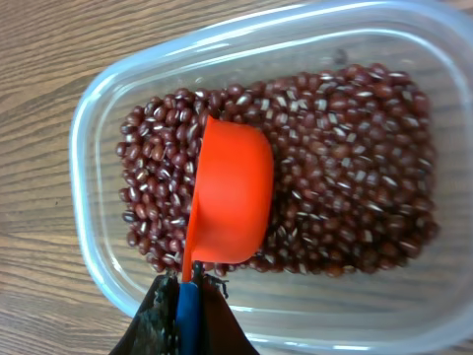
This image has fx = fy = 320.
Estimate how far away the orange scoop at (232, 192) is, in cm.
13.7
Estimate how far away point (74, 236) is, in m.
0.248
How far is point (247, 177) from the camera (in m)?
0.126
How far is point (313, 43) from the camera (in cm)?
16.9
